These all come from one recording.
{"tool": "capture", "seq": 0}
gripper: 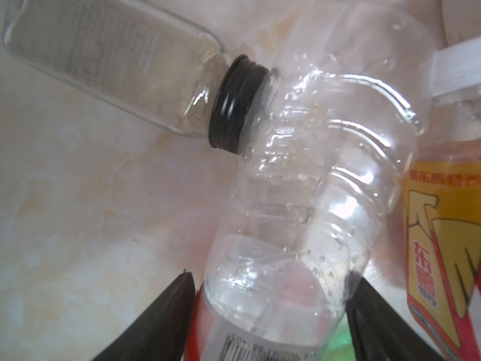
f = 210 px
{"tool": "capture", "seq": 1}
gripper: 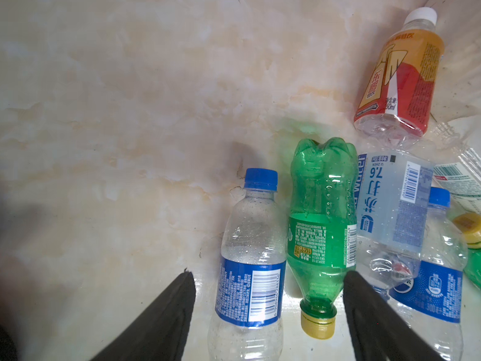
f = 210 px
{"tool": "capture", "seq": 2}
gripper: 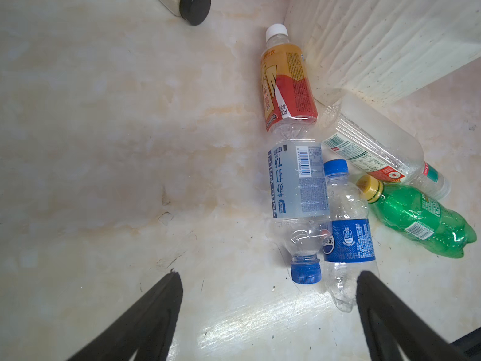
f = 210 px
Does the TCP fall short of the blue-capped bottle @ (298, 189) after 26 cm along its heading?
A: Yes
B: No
B

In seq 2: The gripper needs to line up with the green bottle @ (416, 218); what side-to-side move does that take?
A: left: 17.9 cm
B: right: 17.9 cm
B

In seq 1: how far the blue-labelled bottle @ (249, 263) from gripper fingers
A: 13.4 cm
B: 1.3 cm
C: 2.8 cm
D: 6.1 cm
D

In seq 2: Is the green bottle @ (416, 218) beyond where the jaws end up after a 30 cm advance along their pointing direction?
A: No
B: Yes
A

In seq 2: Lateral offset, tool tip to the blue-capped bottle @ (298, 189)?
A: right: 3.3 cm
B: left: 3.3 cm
A

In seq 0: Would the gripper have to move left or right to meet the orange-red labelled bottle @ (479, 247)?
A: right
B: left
A

